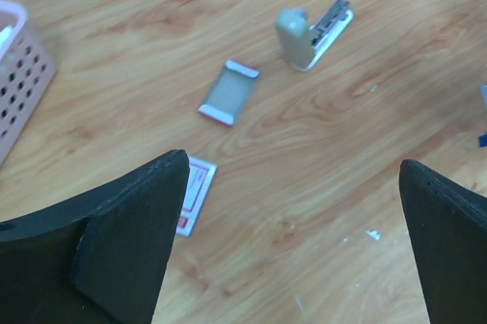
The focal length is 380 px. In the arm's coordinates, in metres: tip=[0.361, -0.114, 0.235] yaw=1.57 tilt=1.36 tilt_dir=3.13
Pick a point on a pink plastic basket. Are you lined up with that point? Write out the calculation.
Pink plastic basket: at (13, 89)
Where the gripper would land if lowered vertically: (279, 248)
Error right in the image ≈ -0.249 m
Error up in the image ≈ 0.121 m
Image right, in the arm's axes = (cos(yaw), sin(yaw)) = (cos(1.57), sin(1.57)) = (0.001, 1.000)
Image up, in the arm's axes = (-sin(yaw), cos(yaw)) = (-1.000, 0.001)
Move = error right × image right + error up × image up = -0.249 × (0.001, 1.000) + 0.121 × (-1.000, 0.001) = (-0.121, -0.249) m
Target = tip + move = (0.361, -0.114) + (-0.121, -0.249) = (0.240, -0.363) m
Length of the move = √((-0.121)² + (-0.249)²) = 0.277 m
Lined up (within 0.02 m)? 0.277 ≥ 0.02, so no
